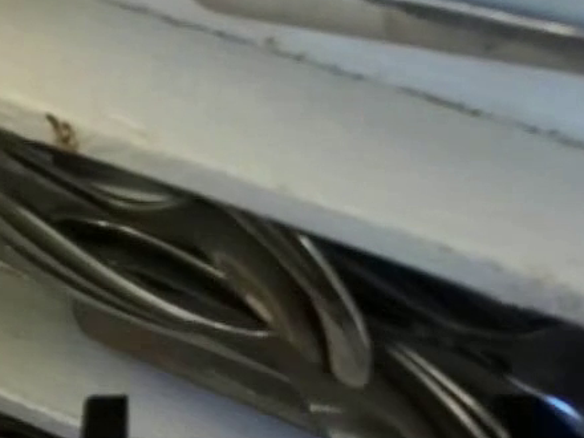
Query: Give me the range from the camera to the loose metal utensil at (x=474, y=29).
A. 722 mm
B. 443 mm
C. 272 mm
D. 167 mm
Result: D. 167 mm
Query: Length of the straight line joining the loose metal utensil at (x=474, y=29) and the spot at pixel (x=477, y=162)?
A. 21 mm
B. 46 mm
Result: A. 21 mm
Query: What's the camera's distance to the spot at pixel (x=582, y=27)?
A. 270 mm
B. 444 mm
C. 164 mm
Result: C. 164 mm
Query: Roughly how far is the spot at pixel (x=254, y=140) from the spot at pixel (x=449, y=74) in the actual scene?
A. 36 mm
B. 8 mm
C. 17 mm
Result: A. 36 mm
